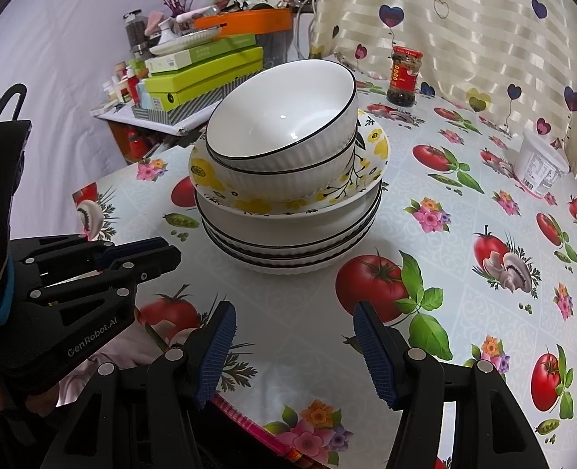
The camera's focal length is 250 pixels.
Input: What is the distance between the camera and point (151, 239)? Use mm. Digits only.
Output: 162
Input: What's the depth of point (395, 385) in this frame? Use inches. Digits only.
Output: 2.5
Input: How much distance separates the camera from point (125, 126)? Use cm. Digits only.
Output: 82.0
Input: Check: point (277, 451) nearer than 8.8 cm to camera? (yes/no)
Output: no
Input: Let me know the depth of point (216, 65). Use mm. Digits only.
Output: 445
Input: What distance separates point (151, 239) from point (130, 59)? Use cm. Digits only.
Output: 96.1
